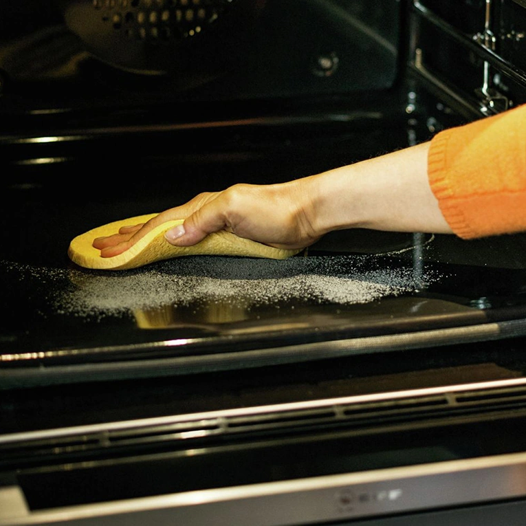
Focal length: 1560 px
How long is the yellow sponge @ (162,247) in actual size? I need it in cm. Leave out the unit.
18
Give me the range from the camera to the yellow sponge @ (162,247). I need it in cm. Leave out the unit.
122
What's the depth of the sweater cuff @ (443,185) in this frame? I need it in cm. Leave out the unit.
108
